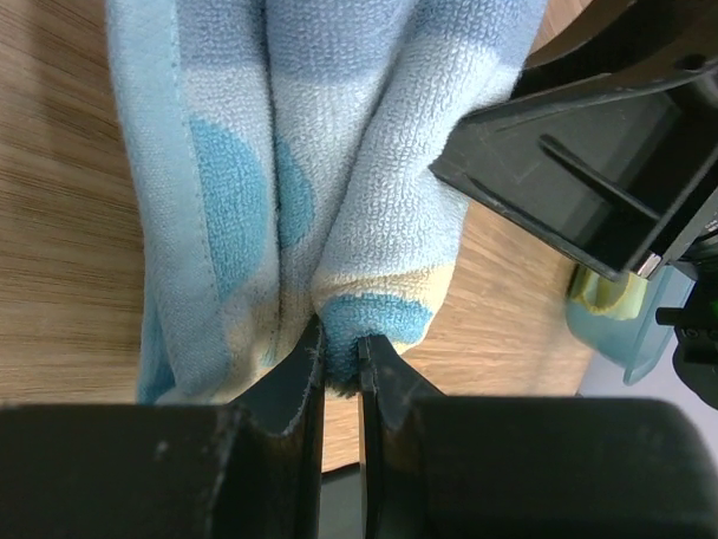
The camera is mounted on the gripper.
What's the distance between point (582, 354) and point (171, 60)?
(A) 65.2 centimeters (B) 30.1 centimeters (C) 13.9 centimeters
(A) 65.2 centimeters
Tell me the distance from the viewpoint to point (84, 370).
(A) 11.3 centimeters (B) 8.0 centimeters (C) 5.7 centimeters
(A) 11.3 centimeters
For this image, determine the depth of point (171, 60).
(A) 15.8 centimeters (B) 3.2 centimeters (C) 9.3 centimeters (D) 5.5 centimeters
(C) 9.3 centimeters
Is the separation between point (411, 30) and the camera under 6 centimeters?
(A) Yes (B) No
(B) No
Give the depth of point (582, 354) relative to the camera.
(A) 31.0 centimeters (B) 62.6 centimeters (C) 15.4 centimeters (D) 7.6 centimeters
(B) 62.6 centimeters
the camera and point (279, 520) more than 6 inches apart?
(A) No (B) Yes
(A) No
